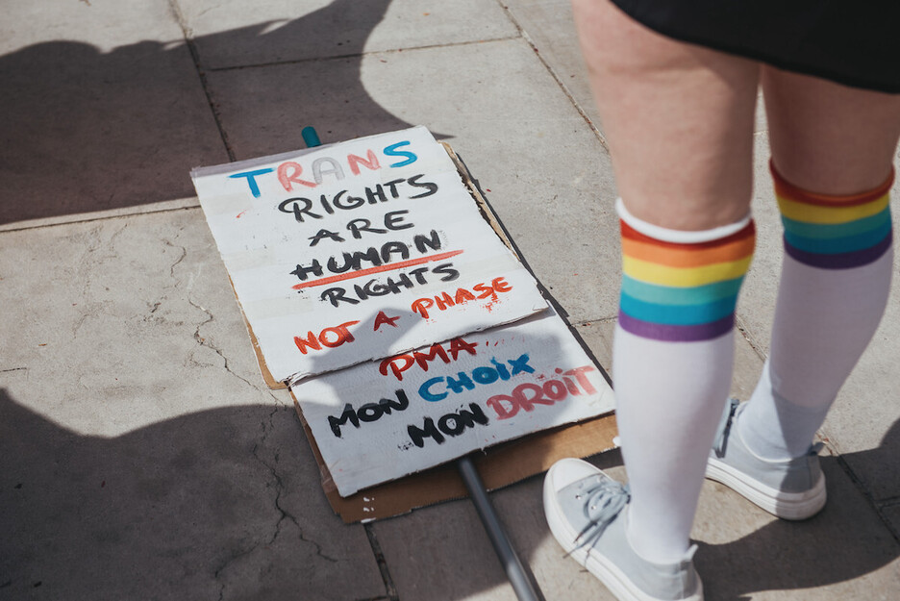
Operator: how wide the white paper sign at 359,251 is in meters?
Robot: 0.35 meters.
Operator: Would the white sneaker at 607,539 make it through a 0.15 meters-wide passage?
Robot: Yes.
Operator: open gripper how much for the rainbow striped knee sock at 673,368 in meters?
Robot: 0.12 meters.
Operator: Work out which of the rainbow striped knee sock at 673,368 and the white paper sign at 359,251 is closer to the camera.
Robot: The rainbow striped knee sock.
